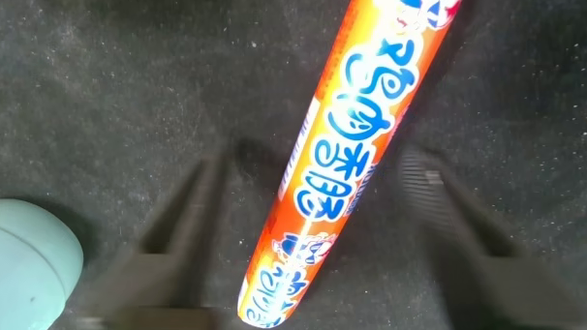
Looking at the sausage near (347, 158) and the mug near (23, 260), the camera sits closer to the sausage.
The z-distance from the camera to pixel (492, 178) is 11.9 cm.
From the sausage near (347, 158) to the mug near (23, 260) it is 15.2 cm.
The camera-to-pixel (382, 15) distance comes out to 8.4 cm.
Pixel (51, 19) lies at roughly 11.0 cm from the camera.
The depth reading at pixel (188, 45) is 10.9 cm.
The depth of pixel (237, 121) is 12.1 cm.
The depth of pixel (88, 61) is 11.6 cm.
